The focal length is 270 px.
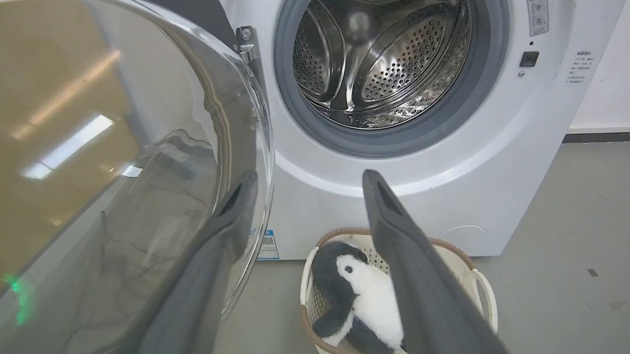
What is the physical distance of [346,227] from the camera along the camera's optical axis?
1.936ft

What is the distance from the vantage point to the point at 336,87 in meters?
0.804

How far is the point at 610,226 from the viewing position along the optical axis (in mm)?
712

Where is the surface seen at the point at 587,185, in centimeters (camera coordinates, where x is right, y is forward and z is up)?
(87.9, 84.3, -3.1)

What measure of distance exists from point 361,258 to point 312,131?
251 mm

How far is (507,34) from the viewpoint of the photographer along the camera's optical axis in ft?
1.185

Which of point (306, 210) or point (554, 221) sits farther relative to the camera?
point (554, 221)

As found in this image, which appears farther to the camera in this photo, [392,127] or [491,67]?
[392,127]

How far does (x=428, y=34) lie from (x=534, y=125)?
0.357 meters

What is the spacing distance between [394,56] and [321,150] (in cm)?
39.8

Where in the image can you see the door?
(101, 136)

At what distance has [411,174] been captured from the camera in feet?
1.704

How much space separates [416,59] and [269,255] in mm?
622

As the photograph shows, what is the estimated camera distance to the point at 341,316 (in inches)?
18.43

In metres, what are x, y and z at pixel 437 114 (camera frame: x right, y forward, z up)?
(0.212, 0.467, 0.110)

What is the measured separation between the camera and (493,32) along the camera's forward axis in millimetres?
362

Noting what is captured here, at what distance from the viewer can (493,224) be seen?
577 millimetres

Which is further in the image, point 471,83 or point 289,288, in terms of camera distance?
point 289,288
